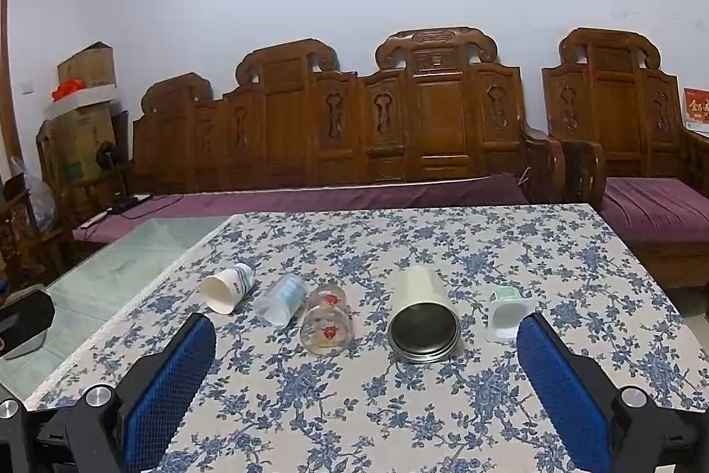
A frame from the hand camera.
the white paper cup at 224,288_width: 0.063 m
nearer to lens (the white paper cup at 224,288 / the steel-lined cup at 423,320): the steel-lined cup
